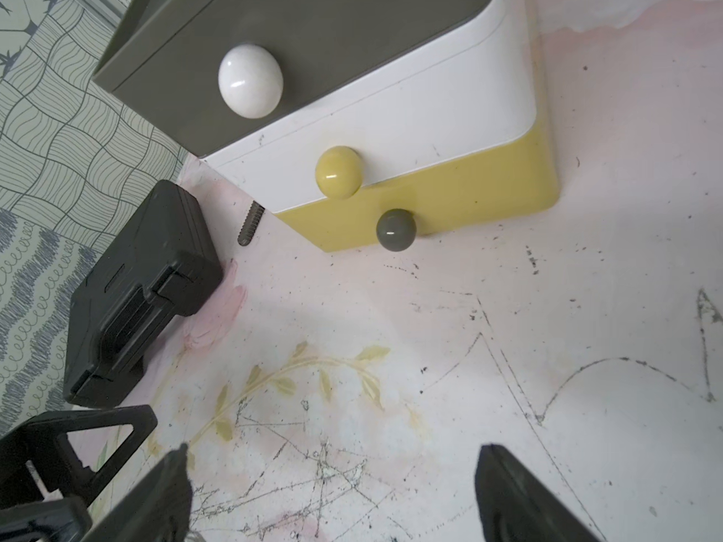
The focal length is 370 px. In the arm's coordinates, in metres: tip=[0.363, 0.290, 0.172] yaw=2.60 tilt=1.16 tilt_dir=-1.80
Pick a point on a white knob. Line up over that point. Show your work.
White knob: pixel (249, 72)
Going straight down, the gripper lands at: (500, 498)
Error right in the image ≈ -0.019 m
Error up in the image ≈ 0.137 m
Image right, in the arm's axes = (cos(yaw), sin(yaw)) = (cos(2.60), sin(2.60)) = (-0.857, 0.516)
Image up, in the arm's axes = (-sin(yaw), cos(yaw)) = (-0.516, -0.857)
Move = error right * image right + error up * image up = -0.019 * (-0.857, 0.516) + 0.137 * (-0.516, -0.857) = (-0.054, -0.127) m
Goal = tip + move = (0.363, 0.290) + (-0.054, -0.127) = (0.309, 0.163) m
Length of the move = sqrt((-0.054)^2 + (-0.127)^2) = 0.138 m
Lined up already (within 0.02 m)? 0.138 >= 0.02, so no
